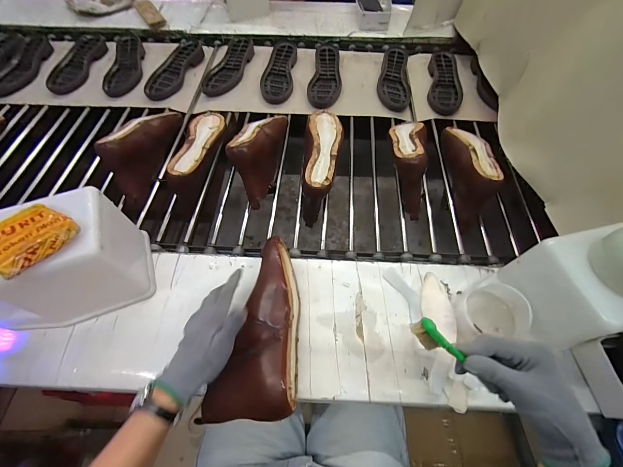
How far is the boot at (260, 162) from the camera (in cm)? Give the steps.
Edge pixels: (276, 115), (252, 209)
Actual size ≈ 22.8 cm
Apparent size = √((276 − 252)² + (209 − 115)²) = 97 px
Focal length ≈ 290 px
Distance = focal length × actual size / apparent size = 290 × 22.8 / 97 = 68.2 cm
